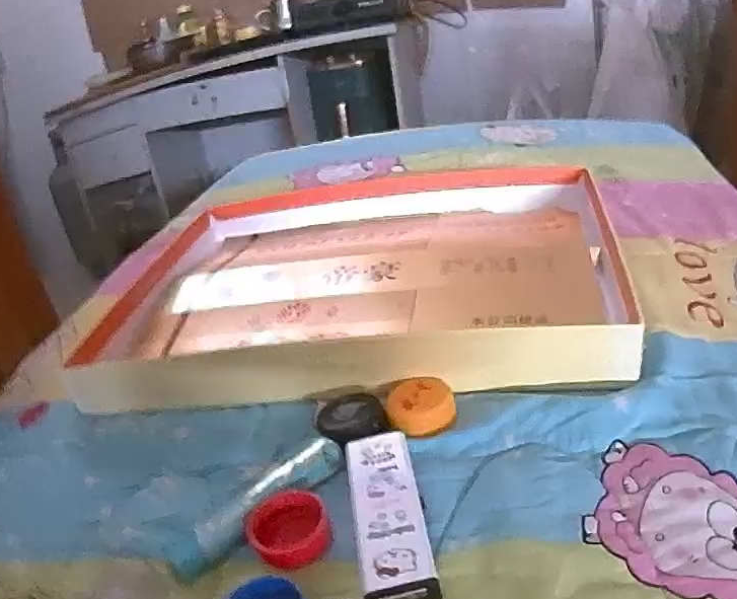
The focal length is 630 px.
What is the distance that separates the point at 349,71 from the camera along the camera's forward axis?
1.85 metres

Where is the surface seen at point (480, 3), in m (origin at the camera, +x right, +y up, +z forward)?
(0.345, 1.071, 2.022)

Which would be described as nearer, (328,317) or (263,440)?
(263,440)

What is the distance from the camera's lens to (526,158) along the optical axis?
594 millimetres

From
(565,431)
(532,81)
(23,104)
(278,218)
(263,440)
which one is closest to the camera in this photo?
(565,431)

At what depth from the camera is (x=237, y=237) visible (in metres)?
0.52

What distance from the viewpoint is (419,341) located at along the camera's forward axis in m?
0.27

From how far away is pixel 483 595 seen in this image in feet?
0.60

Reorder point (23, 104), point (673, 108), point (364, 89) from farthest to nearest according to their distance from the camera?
point (23, 104)
point (364, 89)
point (673, 108)

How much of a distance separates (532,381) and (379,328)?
0.10 meters

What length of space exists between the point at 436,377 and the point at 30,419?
0.821 ft

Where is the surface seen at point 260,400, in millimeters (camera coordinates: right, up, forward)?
(-54, -48, 303)

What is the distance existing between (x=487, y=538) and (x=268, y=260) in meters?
0.29

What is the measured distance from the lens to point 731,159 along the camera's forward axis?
1048 mm

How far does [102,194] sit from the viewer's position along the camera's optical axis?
212.3 cm

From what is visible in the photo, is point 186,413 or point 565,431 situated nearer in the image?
point 565,431

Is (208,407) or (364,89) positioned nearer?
(208,407)

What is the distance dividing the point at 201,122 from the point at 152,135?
16.7cm

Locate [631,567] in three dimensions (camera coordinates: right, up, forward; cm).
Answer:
(8.7, -8.5, 17.9)

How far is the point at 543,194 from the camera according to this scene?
0.45 meters

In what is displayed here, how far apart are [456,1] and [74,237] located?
167.9cm

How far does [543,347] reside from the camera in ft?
0.85

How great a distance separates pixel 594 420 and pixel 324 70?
180.9 centimetres
